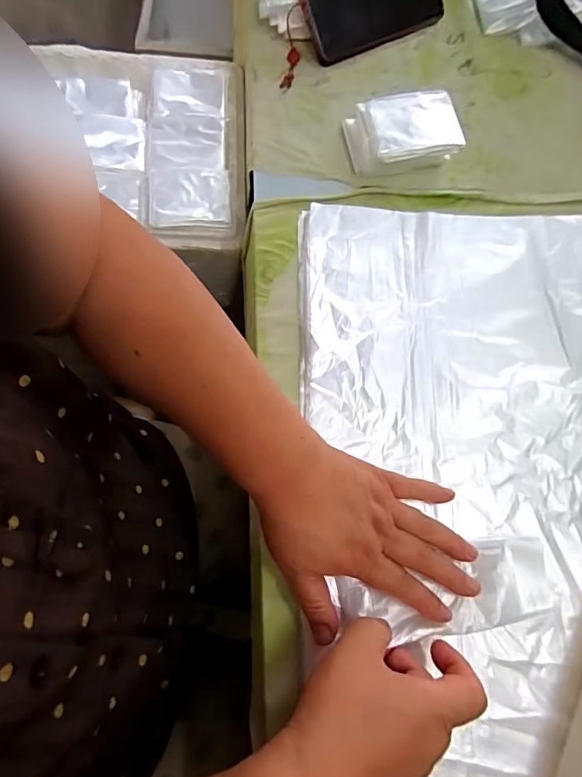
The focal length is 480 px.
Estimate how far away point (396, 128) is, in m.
0.454
